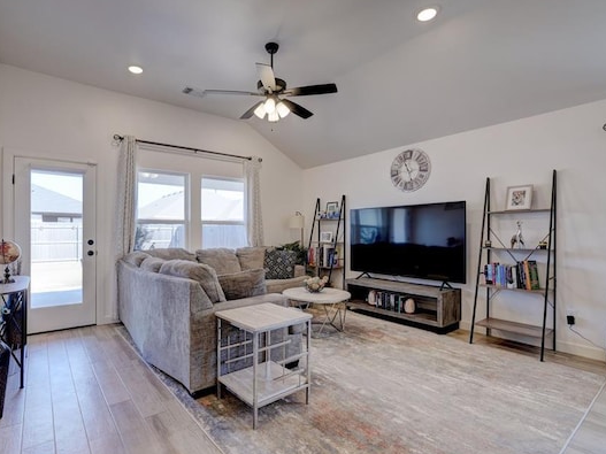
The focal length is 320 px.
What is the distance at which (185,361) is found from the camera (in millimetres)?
2285

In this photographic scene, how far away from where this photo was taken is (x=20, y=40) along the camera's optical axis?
3085 millimetres

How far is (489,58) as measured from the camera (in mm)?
3251

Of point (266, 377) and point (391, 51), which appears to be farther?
point (391, 51)

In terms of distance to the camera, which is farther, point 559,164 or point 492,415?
point 559,164

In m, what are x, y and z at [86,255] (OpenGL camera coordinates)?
(-2.79, -0.37, -3.96)

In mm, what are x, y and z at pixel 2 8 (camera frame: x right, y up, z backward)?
(-2580, 1875, -2631)

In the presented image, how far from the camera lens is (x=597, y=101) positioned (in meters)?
3.34

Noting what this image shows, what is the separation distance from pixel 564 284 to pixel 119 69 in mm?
5415

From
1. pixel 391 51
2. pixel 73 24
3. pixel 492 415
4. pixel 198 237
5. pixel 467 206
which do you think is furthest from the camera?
pixel 198 237

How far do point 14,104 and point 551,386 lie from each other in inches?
238

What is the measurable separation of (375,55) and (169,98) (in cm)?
285

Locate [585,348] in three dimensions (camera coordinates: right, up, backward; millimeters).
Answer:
(2765, -1203, -3358)

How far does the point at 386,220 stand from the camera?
4803mm

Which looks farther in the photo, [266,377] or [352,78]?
[352,78]

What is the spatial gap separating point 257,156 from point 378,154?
211 centimetres

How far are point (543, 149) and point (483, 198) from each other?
2.43ft

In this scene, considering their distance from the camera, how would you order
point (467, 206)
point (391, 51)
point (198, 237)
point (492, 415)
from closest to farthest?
point (492, 415) → point (391, 51) → point (467, 206) → point (198, 237)

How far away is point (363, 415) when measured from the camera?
2.15 metres

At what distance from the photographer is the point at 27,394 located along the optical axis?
2251 mm

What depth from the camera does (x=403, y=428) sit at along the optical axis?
6.69 ft

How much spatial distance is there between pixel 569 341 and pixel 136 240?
526cm

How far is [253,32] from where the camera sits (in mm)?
3030
